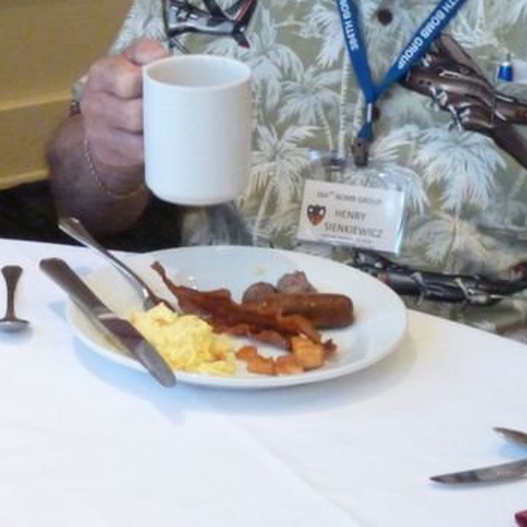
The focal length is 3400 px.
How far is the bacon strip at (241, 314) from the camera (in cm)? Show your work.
Edge pixels: (164, 285), (353, 318)
Real span ≈ 15.0 cm
Span in the image = √((353 − 164)² + (318 − 285)²) = 192 px
Distance from the camera = focal length × real span ÷ span in the image = 3400 × 15.0 ÷ 192 = 265.6 cm
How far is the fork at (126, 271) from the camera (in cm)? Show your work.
Edge pixels: (67, 217), (176, 312)
Real span ≈ 11.8 cm
Span in the image = √((176 − 67)² + (312 − 217)²) = 145 px
Distance from the camera = focal length × real span ÷ span in the image = 3400 × 11.8 ÷ 145 = 276.7 cm
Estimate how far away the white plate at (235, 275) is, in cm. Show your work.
Edge pixels: (64, 307), (408, 329)
Real span ≈ 27.6 cm
Span in the image = √((408 − 64)² + (329 − 307)²) = 345 px
Distance from the camera = focal length × real span ÷ span in the image = 3400 × 27.6 ÷ 345 = 272.0 cm
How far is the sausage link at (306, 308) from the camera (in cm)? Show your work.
Edge pixels: (243, 303), (353, 312)
Real span ≈ 8.7 cm
Span in the image = √((353 − 243)² + (312 − 303)²) = 110 px
Distance from the camera = focal length × real span ÷ span in the image = 3400 × 8.7 ÷ 110 = 268.9 cm
